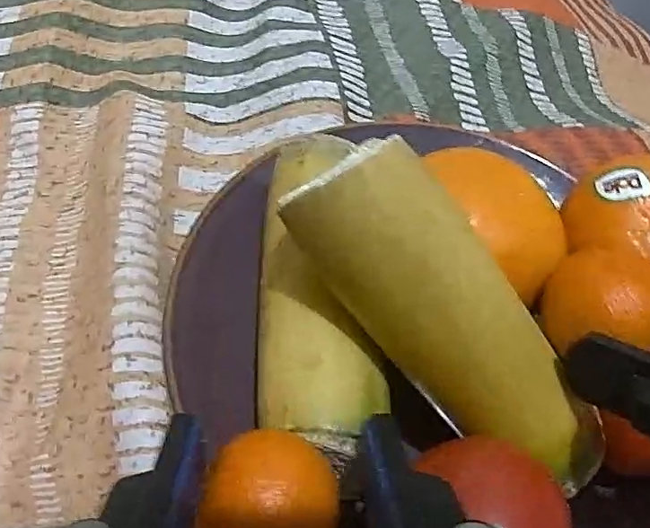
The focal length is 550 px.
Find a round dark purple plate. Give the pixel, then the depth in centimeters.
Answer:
(211,287), 16.8 centimeters

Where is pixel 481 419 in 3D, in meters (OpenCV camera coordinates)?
(0.040, 0.039, 0.133)

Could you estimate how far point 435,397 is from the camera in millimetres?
135

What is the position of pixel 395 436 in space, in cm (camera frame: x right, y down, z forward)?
(1.5, 3.5, 10.8)

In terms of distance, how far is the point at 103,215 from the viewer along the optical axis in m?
0.19

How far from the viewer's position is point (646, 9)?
5.295ft

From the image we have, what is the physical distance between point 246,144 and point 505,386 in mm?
155

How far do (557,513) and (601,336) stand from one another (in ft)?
0.14

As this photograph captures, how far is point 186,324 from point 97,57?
0.17 metres

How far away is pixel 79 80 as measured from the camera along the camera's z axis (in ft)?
0.79

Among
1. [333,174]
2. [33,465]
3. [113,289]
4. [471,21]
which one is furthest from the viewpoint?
[471,21]

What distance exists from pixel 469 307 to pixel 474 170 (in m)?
0.06

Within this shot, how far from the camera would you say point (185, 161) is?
8.58 inches

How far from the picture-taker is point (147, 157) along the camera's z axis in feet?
0.68

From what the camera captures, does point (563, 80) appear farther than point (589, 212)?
Yes

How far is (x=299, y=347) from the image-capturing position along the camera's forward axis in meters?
0.14

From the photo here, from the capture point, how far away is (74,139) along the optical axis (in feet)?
0.73

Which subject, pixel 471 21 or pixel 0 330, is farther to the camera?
pixel 471 21
